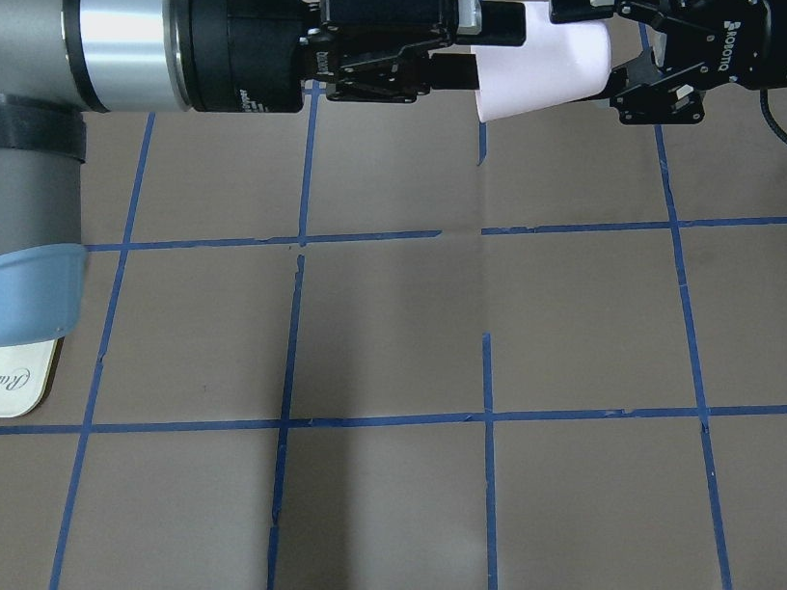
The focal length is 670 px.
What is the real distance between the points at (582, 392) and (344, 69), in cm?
54.6
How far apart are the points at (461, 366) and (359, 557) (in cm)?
23.6
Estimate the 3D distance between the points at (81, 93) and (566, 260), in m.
0.620
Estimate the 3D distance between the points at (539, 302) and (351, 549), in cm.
35.4
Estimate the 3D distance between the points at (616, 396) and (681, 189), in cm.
29.5
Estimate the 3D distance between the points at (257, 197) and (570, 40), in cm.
62.8
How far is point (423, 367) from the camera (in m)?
0.810
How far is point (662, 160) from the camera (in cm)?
91.1
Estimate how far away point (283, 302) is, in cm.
86.2
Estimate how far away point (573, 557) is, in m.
0.715
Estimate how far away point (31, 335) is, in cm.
32.6
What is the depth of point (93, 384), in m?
0.829
